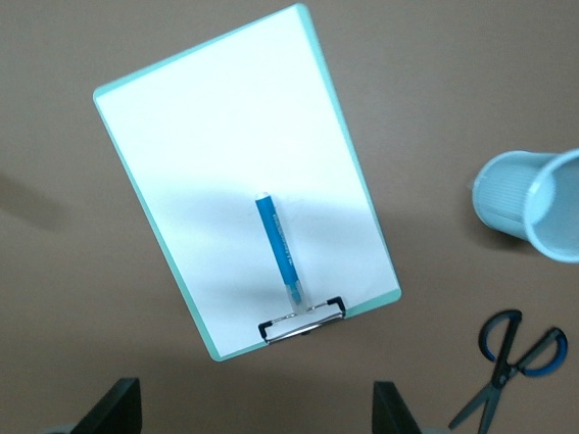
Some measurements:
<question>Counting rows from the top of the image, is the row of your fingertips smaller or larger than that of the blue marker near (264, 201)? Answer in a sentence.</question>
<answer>The row number is larger for the fingertips.</answer>
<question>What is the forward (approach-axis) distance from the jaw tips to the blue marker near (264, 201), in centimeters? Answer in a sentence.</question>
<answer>Looking down the gripper's axis, the fingertips are behind the blue marker near (264, 201) by 23.9 centimeters.</answer>
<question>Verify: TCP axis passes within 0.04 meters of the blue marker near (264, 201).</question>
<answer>Nope.</answer>
